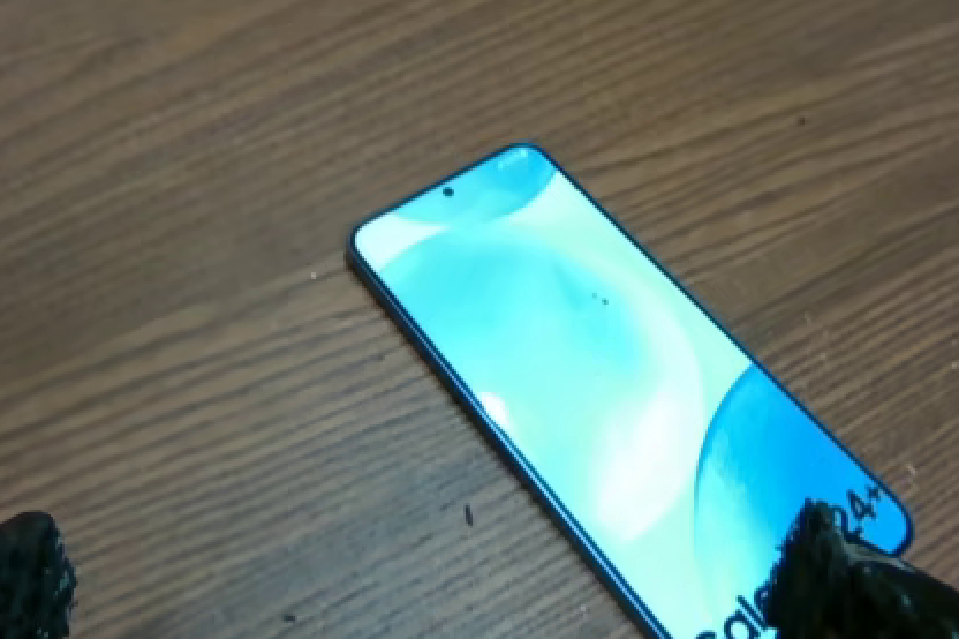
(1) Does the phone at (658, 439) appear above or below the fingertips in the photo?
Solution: The phone at (658, 439) appears above the fingertips in the photo.
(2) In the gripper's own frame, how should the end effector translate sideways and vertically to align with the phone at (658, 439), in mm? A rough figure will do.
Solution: Go 58 mm to the right and 47 mm down.
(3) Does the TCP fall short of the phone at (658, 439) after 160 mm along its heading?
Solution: no
